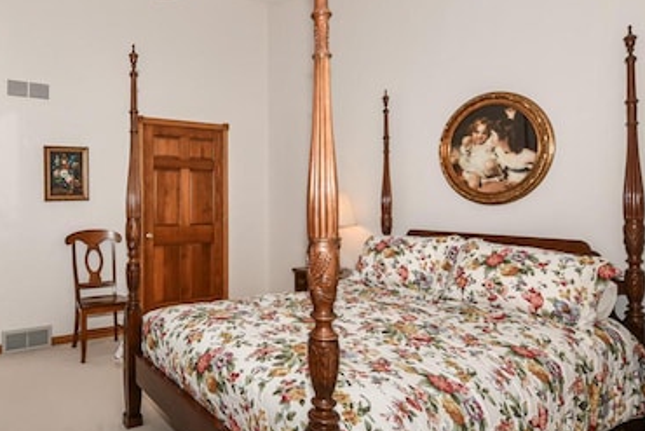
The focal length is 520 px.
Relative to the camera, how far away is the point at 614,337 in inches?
118

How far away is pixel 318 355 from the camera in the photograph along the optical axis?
155 centimetres

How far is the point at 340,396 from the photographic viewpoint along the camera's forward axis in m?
1.76

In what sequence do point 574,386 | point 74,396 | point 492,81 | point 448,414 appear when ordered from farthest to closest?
point 492,81, point 74,396, point 574,386, point 448,414

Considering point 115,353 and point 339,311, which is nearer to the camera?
point 339,311

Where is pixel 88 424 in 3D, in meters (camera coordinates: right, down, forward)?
(-1.35, 1.21, 2.90)

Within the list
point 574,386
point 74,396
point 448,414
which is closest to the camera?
point 448,414

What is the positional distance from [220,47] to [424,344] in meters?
3.91

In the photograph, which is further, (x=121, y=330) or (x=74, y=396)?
(x=121, y=330)

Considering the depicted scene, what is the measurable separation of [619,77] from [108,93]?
12.6ft

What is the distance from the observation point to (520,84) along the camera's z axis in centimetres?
390

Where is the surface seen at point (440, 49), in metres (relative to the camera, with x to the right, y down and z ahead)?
(0.89, -1.30, 4.25)

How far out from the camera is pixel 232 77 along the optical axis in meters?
5.33

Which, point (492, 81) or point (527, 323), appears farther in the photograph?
point (492, 81)

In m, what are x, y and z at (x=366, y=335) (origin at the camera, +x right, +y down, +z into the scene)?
(0.18, 0.54, 2.47)

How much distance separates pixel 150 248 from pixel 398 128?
253 centimetres

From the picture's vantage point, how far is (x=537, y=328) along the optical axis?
9.15 feet

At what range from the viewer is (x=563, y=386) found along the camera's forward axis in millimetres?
2464

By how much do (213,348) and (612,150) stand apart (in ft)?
9.06

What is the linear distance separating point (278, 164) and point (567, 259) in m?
3.06

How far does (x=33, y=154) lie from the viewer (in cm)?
407

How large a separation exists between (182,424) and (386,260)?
1.90 meters

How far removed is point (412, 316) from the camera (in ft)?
9.53
